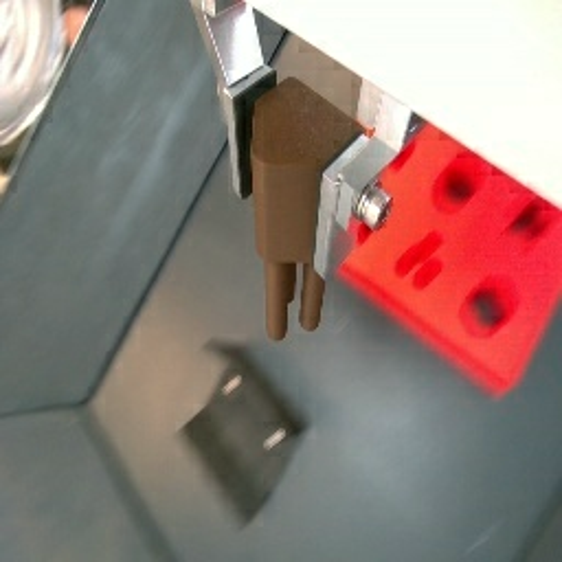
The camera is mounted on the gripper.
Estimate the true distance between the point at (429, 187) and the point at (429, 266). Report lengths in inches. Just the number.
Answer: 2.4
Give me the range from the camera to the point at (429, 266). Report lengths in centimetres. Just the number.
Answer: 33.9
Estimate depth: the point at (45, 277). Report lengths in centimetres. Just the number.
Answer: 48.8
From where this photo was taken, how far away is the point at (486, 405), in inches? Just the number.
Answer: 13.5
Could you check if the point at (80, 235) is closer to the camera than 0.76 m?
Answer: yep
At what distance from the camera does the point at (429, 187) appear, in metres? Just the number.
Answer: 0.347
